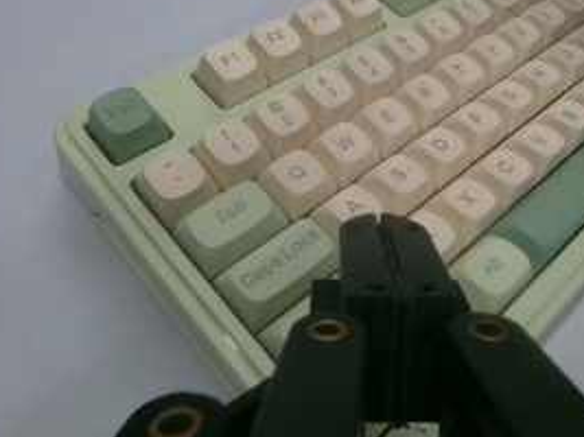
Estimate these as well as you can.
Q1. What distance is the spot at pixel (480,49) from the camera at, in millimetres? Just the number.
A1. 172

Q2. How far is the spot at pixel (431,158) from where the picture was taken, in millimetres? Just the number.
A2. 143

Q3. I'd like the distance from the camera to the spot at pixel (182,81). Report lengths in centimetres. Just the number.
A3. 16.1

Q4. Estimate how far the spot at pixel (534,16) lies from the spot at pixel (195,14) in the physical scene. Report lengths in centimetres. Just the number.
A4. 15.2

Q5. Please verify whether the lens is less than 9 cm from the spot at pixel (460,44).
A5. No

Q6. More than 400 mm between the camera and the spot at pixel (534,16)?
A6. No

